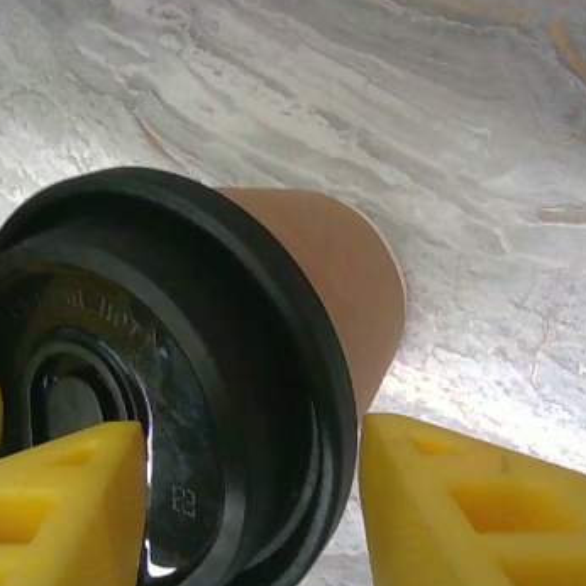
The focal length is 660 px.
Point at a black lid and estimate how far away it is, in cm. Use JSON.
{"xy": [132, 295], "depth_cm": 10.6}
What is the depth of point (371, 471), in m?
0.09
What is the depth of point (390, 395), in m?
0.20
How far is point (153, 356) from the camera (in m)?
0.10
